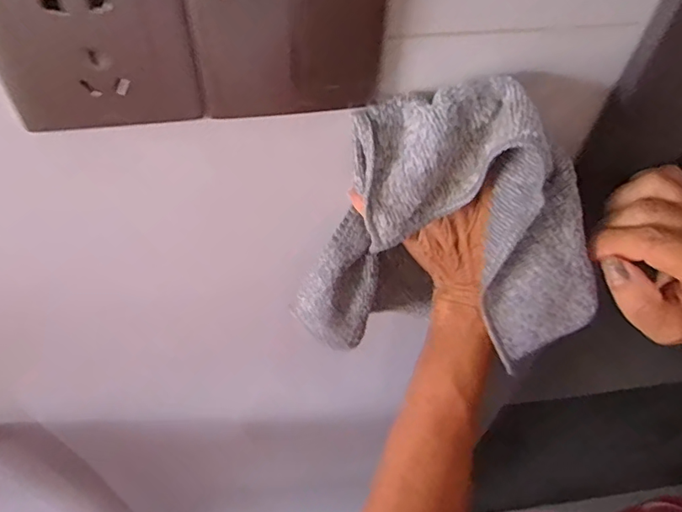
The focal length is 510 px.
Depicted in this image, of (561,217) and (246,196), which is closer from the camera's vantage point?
(561,217)

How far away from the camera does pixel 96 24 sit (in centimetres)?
20.1

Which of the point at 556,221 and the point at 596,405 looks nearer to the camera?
the point at 556,221

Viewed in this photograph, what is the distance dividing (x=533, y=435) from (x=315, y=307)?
1141 millimetres

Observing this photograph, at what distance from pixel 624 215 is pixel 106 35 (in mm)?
289

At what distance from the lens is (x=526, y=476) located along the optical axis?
1.276 m

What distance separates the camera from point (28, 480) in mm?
765

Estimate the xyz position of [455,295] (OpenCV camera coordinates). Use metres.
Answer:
(0.077, 0.026, 0.352)

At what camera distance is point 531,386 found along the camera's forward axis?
1274 mm

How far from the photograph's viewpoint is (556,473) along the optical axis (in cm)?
125.2

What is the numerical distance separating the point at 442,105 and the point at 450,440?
0.677 feet

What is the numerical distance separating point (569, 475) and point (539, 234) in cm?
115.7

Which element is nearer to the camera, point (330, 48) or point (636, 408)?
point (330, 48)

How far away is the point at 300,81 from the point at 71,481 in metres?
0.895

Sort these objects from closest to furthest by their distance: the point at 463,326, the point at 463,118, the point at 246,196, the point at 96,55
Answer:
the point at 96,55, the point at 463,118, the point at 463,326, the point at 246,196

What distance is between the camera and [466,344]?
1.126 feet

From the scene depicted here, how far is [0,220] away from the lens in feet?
2.197

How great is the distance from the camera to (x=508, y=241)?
273mm

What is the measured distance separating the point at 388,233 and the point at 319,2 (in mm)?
122

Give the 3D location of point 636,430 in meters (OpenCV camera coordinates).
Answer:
(0.645, 0.377, 1.177)

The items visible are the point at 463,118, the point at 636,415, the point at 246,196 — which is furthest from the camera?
the point at 636,415

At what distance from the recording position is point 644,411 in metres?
1.165

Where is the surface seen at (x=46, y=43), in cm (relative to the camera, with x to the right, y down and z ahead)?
(-12.3, -8.9, 20.3)
